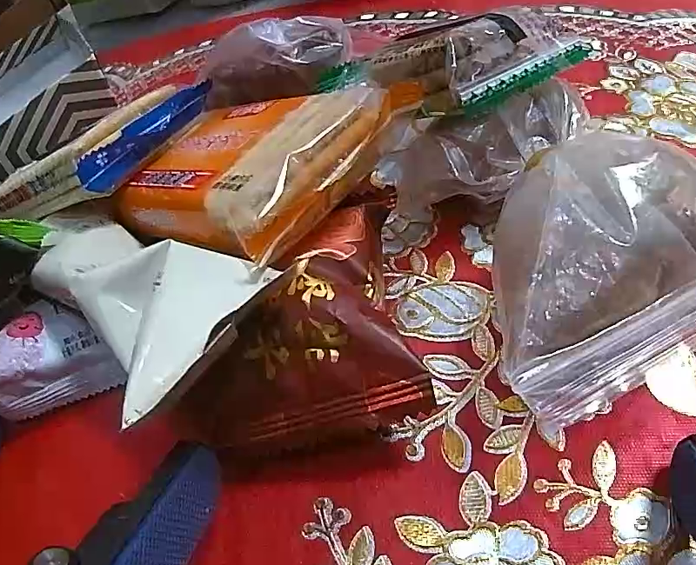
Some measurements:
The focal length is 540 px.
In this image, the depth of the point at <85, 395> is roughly 0.16 metres.
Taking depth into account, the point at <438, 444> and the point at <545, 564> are 0.04 metres apart.
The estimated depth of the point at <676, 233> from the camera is 0.10 metres.
